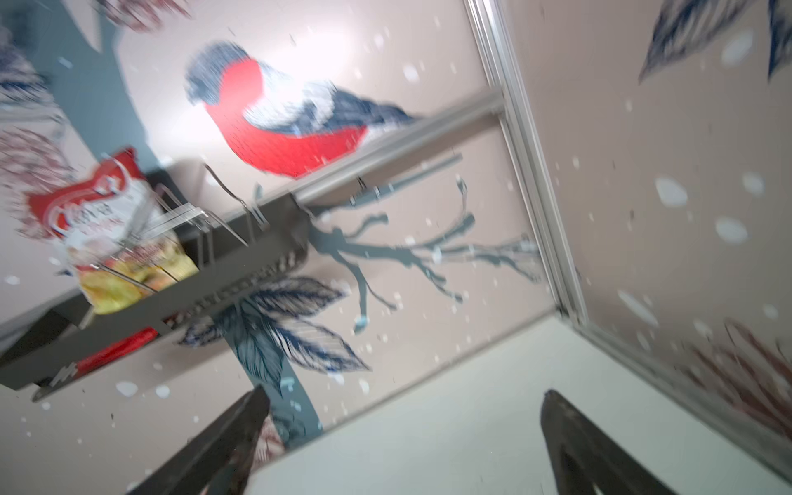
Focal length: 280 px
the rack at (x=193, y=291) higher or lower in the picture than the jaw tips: Higher
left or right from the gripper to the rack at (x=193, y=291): Left
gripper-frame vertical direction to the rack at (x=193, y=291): Down
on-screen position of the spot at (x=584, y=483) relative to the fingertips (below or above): Below
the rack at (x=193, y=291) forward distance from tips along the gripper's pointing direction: 19.7 cm
